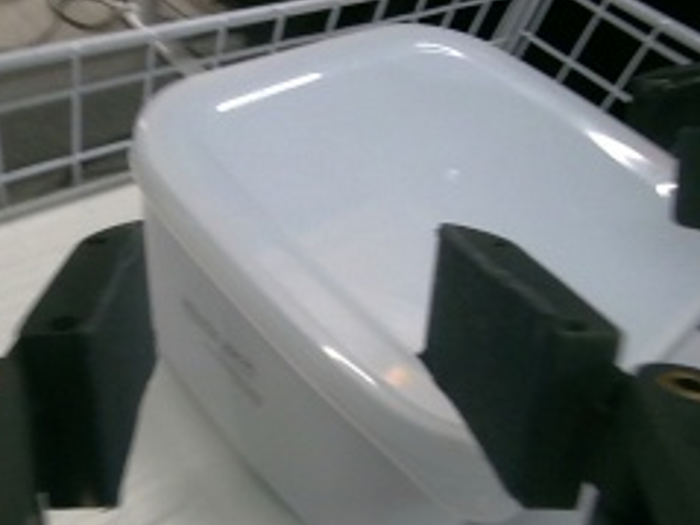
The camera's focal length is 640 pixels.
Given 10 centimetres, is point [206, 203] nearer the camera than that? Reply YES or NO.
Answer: NO
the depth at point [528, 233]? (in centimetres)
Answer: 27.1 centimetres, roughly.
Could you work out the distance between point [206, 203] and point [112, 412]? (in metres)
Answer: About 0.155 metres.
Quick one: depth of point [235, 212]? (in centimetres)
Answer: About 23.0 centimetres.
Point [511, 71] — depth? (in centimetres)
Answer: Point [511, 71] sits about 34.8 centimetres away.
